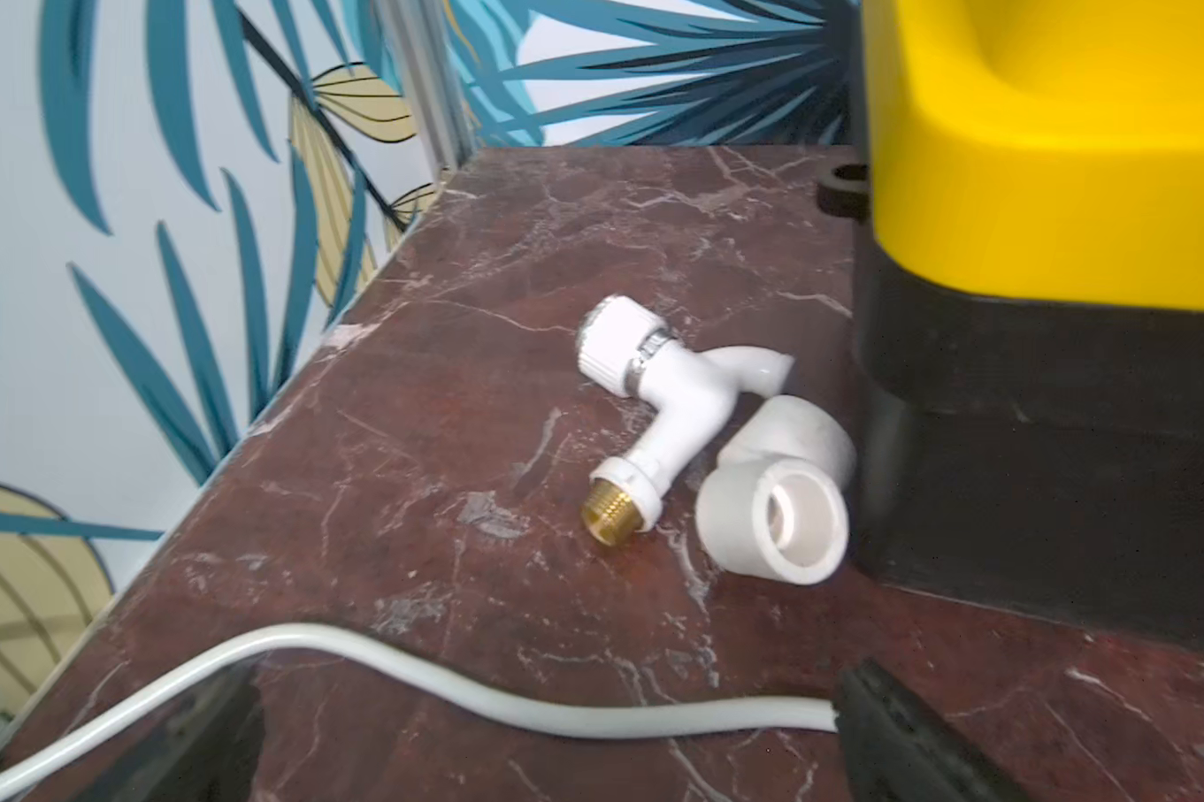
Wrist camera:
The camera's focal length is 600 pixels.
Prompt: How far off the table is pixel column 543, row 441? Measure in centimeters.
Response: 0.0 centimetres.

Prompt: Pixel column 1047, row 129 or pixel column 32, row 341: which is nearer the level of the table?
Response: Pixel column 32, row 341.

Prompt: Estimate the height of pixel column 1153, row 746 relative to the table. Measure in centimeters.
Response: 0.0 centimetres.

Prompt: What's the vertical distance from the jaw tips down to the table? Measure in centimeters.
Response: 10.5 centimetres.

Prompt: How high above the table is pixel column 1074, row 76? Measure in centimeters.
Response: 16.0 centimetres.

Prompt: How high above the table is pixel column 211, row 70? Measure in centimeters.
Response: 12.0 centimetres.

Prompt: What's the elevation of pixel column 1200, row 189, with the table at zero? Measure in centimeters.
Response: 15.0 centimetres.

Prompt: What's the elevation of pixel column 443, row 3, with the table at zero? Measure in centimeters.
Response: 9.0 centimetres.

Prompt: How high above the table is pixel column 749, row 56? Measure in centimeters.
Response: 4.3 centimetres.

